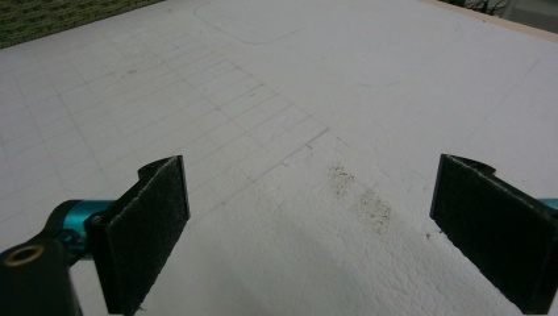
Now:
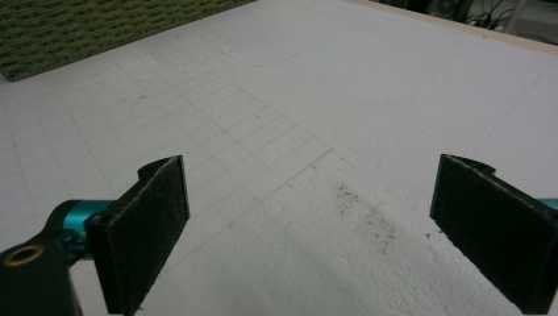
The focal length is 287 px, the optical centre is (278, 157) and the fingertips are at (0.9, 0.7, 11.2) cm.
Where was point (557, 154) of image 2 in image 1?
[553, 141]
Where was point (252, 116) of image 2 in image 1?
[246, 94]
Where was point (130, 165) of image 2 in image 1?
[120, 141]
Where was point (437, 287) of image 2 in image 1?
[431, 266]
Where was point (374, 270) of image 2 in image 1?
[368, 249]
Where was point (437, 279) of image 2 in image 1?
[431, 259]
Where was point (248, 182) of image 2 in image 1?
[242, 160]
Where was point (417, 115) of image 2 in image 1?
[415, 97]
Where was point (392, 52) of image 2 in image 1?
[391, 33]
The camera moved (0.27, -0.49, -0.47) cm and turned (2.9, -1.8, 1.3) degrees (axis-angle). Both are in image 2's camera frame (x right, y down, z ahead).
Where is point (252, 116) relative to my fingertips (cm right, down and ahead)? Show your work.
In image 1: (246, 94)
Lens distortion: small
Without the rotation = (246, 94) rotated by (-2.9, 1.8, -1.3) degrees = (254, 110)
Shift in y = 110 - 116 = -6 px, too small to triangulate
Depth: about 25.2 cm
Right of the camera = (x - centre x) * depth / focal length = (252 - 278) * 25.2 / 287 = -2.3 cm
Down from the camera = (y - centre y) * depth / focal length = (116 - 157) * 25.2 / 287 = -3.6 cm
Offset = (right, down, depth) - fingertips = (-2.3, -3.6, 25.2) - (0.9, 0.7, 11.2) = (-3.2, -4.3, 14.0) cm
Between the fingers? no
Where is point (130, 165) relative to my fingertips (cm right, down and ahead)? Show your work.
In image 1: (120, 141)
Lens distortion: small
Without the rotation = (120, 141) rotated by (-2.9, 1.8, -1.3) degrees = (132, 159)
Shift in y = 159 - 165 = -6 px, too small to triangulate
Depth: about 22.1 cm
Right of the camera = (x - centre x) * depth / focal length = (130 - 278) * 22.1 / 287 = -11.4 cm
Down from the camera = (y - centre y) * depth / focal length = (165 - 157) * 22.1 / 287 = 0.6 cm
Offset = (right, down, depth) - fingertips = (-11.4, 0.6, 22.1) - (0.9, 0.7, 11.2) = (-12.3, -0.1, 10.9) cm
Between the fingers? no
